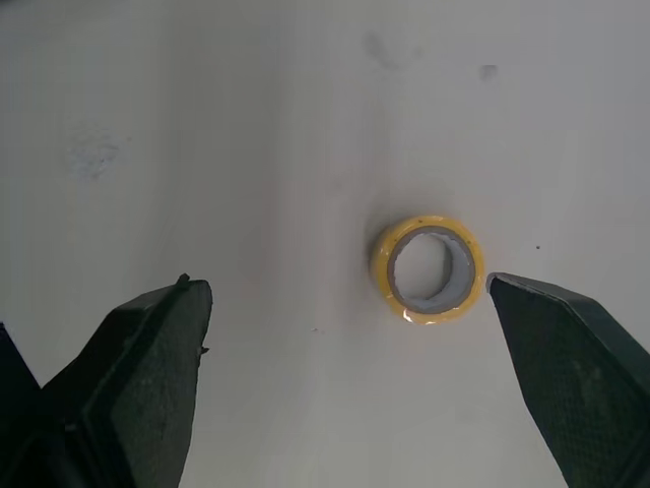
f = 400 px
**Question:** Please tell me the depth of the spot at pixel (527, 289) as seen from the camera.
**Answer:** 84mm.

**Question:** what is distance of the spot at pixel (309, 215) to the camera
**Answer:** 154mm.

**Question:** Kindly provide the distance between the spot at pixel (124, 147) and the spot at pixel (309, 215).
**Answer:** 73mm.

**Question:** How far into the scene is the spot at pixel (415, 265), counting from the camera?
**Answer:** 160mm.

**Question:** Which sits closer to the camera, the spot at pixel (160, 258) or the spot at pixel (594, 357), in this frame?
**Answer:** The spot at pixel (594, 357).

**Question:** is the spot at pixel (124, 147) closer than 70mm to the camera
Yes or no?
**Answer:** No.

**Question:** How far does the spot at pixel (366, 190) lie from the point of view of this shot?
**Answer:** 153mm.

